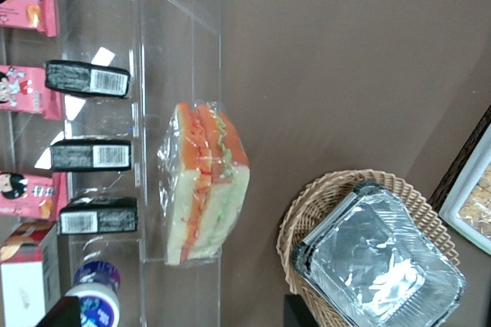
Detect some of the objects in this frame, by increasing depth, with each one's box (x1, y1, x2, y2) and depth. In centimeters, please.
wrapped sandwich: [159, 103, 249, 265]; 23.6 cm
small black package: [45, 60, 130, 98]; 30.9 cm
small black package: [50, 137, 132, 172]; 32.1 cm
small black package: [58, 197, 138, 234]; 32.9 cm
white tray: [440, 127, 491, 254]; 52.8 cm

